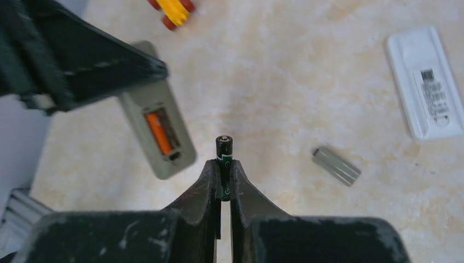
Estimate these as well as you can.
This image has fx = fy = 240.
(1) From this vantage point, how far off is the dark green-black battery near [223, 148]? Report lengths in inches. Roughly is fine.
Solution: 5 in
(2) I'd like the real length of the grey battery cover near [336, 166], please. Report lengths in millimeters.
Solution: 60 mm
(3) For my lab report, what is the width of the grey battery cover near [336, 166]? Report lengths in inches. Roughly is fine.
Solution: 1 in
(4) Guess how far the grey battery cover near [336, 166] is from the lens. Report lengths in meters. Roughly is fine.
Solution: 0.30 m
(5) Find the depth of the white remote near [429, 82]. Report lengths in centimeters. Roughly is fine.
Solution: 26 cm
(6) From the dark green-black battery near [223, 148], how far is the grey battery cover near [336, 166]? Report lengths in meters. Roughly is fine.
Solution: 0.22 m
